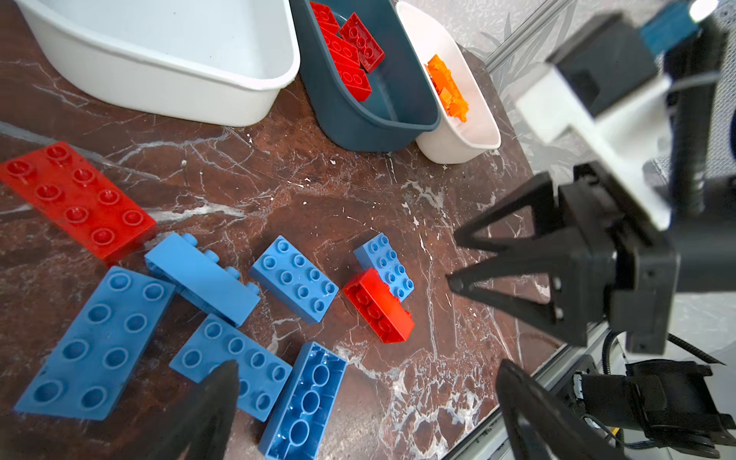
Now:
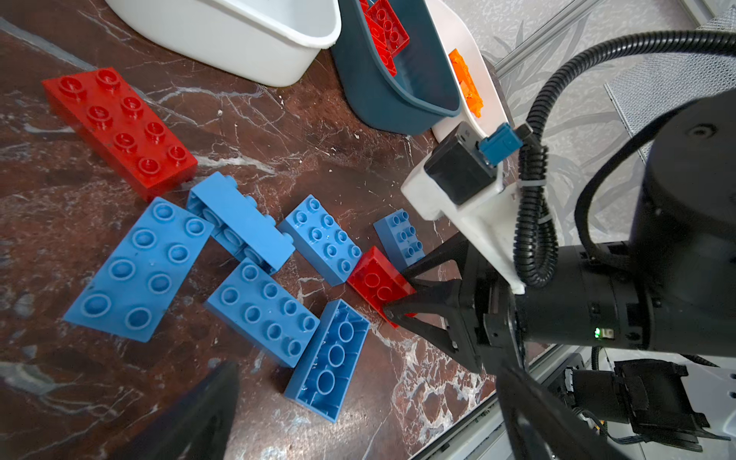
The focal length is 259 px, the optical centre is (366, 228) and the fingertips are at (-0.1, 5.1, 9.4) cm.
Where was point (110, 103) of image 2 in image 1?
[61, 179]
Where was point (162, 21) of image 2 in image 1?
[115, 86]
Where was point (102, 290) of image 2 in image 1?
[54, 374]
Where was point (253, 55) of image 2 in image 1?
[211, 104]
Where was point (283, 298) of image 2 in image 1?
[250, 350]
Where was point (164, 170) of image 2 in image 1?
[119, 238]
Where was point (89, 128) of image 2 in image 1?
[39, 208]
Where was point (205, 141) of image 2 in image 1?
[168, 195]
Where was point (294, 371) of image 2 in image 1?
[267, 424]
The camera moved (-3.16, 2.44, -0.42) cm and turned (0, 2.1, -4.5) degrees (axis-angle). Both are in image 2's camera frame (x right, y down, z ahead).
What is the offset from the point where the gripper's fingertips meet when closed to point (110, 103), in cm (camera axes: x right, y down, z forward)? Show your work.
Match in image 1: (61, 179)
Lens distortion: small
Corrected for the turn = (61, 179) rotated by (0, -2.1, 4.5) degrees = (42, 152)
Parallax in x = 42 - 110 = -68 px
Pixels from centre = 42 - 366 = -324 px
Depth = (focal length * move right - pixels from centre * move ahead) / parallax = (259 * (-3.16) - (-324) * (-0.42)) / (-68) = (-818.44 - 136.08) / (-68) = -954.52 / (-68) = 14.0 cm
Right of the camera ≈ -13.9 cm
Down from the camera ≈ -6.4 cm
Offset = (right, down, depth) - fingertips = (-13.9, -6.4, 14.0) - (-0.1, 5.1, 9.4) = (-13.8, -11.5, 4.6) cm
Between the fingers? no
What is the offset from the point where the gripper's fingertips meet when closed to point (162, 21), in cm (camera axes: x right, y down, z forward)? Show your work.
Match in image 1: (115, 86)
Lens distortion: small
Corrected for the turn = (115, 86) rotated by (0, -2.1, 4.5) degrees = (108, 60)
Parallax in x = 108 - 162 = -54 px
Pixels from centre = 108 - 366 = -258 px
Depth = (focal length * move right - pixels from centre * move ahead) / parallax = (259 * (-3.16) - (-258) * (-0.42)) / (-54) = (-818.44 - 108.36) / (-54) = -926.8 / (-54) = 17.2 cm
Right of the camera ≈ -13.7 cm
Down from the camera ≈ -13.0 cm
Offset = (right, down, depth) - fingertips = (-13.7, -13.0, 17.2) - (-0.1, 5.1, 9.4) = (-13.6, -18.1, 7.8) cm
Between the fingers? no
